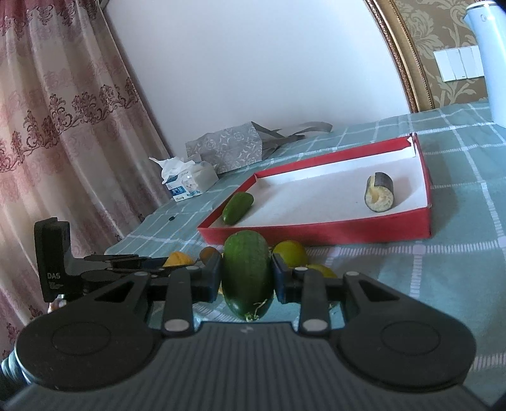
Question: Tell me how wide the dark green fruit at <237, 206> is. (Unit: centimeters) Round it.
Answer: The dark green fruit at <237, 206> has a width of 3 cm.

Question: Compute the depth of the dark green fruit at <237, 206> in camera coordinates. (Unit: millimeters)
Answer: The camera sees the dark green fruit at <237, 206> at a depth of 395 mm.

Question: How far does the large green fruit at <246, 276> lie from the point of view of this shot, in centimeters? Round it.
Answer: Along the camera's viewing axis, the large green fruit at <246, 276> is 11 cm out.

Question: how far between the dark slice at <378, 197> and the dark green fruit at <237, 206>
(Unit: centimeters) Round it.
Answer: The dark green fruit at <237, 206> lies at a distance from the dark slice at <378, 197> of about 23 cm.

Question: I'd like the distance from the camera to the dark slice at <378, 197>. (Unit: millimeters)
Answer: The estimated depth of the dark slice at <378, 197> from the camera is 230 mm.

